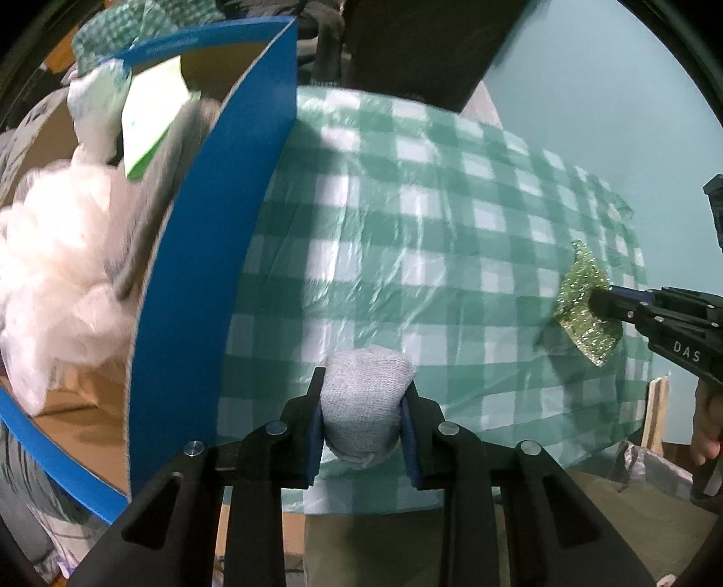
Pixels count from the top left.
Does the point at x=140, y=393 fall at a range of less than 7 inches from the camera? yes
What distance is the point at x=141, y=252 from the camera at? A rough figure will do. Answer in a sentence. The distance between the camera and the point at x=141, y=252 comes out to 3 inches.
Would you say the point at x=226, y=323 lies more than 4 inches from where the camera is? yes
Check whether the distance from the camera to the point at x=161, y=358 is below 5.3 inches. yes
How far is the point at x=371, y=278 from where the picture was taken? A rough figure will do. Answer in a sentence. The point at x=371, y=278 has a depth from the camera of 8 inches.
Using depth, how far is the point at x=371, y=278 from the point at x=226, y=323? A rough figure will do. Answer in a sentence. The direct distance between the point at x=371, y=278 and the point at x=226, y=323 works out to 4 inches.
How far is the point at x=540, y=185 from where the picture was taken? A rough figure will do. Answer in a sentence. The camera sees the point at x=540, y=185 at a depth of 10 inches.
Measure the straight-line distance from the point at x=141, y=252 to the point at x=140, y=393. A rough figure will do. Answer in a sentence. Between the point at x=141, y=252 and the point at x=140, y=393, the distance is 2 inches.
